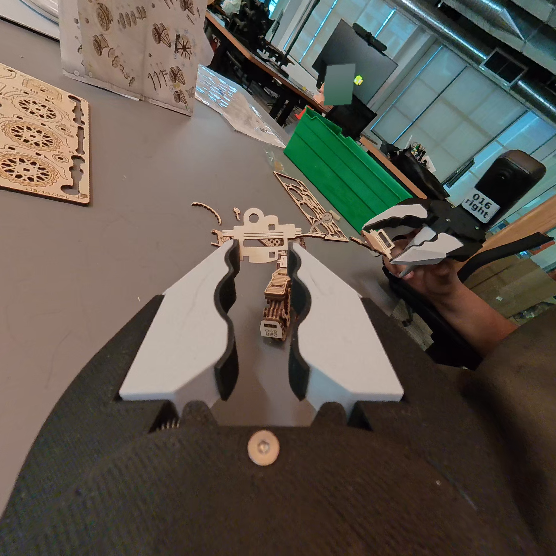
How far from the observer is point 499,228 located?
14.754ft

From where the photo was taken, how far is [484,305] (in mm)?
422

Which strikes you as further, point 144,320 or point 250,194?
point 250,194

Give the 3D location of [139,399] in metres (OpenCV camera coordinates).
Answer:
(-0.033, 0.029, 0.062)

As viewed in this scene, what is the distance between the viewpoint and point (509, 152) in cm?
28.8

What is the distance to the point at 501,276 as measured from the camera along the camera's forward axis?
3632mm

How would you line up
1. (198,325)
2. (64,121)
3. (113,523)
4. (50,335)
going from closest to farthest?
(113,523), (198,325), (50,335), (64,121)

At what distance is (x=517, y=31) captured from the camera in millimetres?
3609

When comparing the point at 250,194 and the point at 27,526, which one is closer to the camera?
the point at 27,526

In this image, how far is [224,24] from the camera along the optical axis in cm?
203.0

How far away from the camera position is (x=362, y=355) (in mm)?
75

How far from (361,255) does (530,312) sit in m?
4.511

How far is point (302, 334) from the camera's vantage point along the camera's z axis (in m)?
0.080

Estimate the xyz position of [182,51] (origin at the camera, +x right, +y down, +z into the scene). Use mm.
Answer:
(-135, -320, 353)

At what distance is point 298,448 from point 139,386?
4.1 cm

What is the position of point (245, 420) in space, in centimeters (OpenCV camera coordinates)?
(-2.0, 8.7, 16.5)

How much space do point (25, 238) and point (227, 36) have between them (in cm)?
249.1

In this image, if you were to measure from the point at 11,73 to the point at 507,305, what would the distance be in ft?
15.839

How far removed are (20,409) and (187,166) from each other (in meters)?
0.277

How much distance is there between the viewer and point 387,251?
0.281m

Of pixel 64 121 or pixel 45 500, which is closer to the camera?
pixel 45 500

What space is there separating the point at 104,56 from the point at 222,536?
0.415m

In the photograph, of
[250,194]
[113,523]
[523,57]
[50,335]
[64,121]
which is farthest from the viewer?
[523,57]
